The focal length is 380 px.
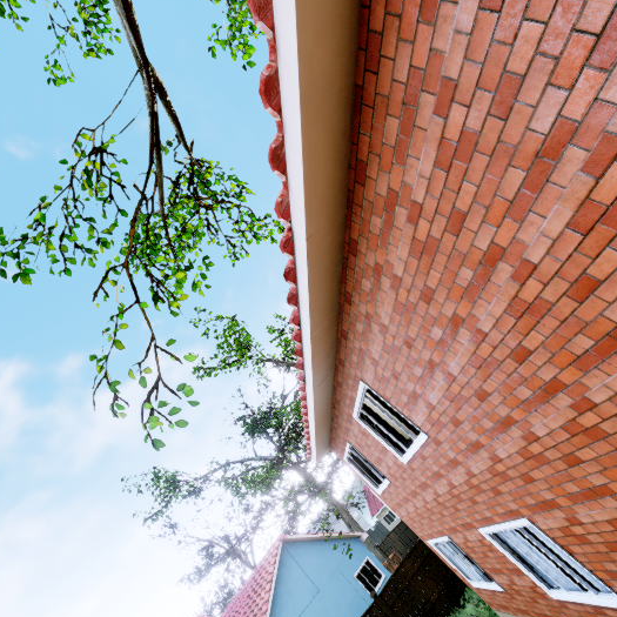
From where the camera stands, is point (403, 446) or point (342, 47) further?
point (403, 446)

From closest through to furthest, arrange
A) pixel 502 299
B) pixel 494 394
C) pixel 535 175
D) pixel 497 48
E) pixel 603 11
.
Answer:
pixel 603 11 < pixel 497 48 < pixel 535 175 < pixel 502 299 < pixel 494 394

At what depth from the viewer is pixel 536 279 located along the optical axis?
2.96m

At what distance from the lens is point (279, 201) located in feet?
11.8

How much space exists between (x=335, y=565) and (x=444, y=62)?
81.2ft

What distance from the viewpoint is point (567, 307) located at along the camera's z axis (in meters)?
2.93

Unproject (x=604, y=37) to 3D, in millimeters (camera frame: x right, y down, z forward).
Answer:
(1407, -1293, 1885)

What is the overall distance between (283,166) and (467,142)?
1.53 meters

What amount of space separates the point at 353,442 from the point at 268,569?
1439 cm

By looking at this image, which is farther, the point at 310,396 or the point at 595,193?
the point at 310,396

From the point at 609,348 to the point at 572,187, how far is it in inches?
51.2

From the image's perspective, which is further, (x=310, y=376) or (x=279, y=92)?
(x=310, y=376)

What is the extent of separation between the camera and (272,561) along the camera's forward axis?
19.4 metres

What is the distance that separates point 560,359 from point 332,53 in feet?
9.88

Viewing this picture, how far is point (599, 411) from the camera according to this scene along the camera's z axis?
10.9 ft

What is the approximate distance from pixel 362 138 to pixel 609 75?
172 centimetres

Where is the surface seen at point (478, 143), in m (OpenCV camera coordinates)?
(1.15, -1.11, 2.63)

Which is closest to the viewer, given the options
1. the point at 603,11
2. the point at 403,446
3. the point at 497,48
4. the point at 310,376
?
the point at 603,11

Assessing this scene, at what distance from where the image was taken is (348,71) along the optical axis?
9.42ft

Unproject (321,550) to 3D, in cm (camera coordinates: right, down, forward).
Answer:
(72, 1396, 2163)

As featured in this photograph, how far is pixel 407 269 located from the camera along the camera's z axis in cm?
397

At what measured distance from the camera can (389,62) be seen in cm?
271

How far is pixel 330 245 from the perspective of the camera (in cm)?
426
